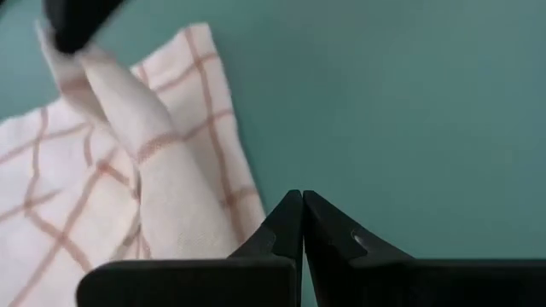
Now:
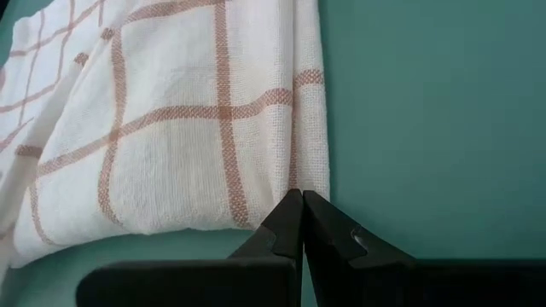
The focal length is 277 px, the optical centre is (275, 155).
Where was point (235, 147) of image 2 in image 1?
hidden
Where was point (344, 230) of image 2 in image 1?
on the gripper
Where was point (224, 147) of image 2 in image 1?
hidden
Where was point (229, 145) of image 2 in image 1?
hidden
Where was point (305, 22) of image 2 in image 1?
[240, 173]
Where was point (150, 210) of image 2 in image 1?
out of view
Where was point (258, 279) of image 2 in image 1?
on the gripper
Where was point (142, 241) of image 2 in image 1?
out of view
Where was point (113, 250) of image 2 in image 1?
out of view
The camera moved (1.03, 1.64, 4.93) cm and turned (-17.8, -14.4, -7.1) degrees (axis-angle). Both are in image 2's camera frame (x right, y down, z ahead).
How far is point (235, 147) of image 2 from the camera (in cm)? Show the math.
Match in image 1: hidden, so can't triangulate
Depth by eye ≈ 12.3 cm
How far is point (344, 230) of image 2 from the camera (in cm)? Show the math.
Match in image 1: it moves with the camera, so can't triangulate
Depth by eye ≈ 7.2 cm
